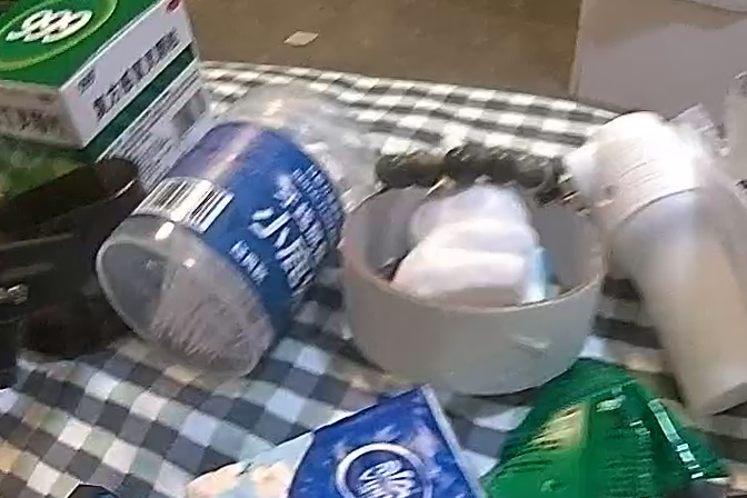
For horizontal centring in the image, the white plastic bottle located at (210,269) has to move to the right.
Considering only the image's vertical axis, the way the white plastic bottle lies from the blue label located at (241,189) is down.
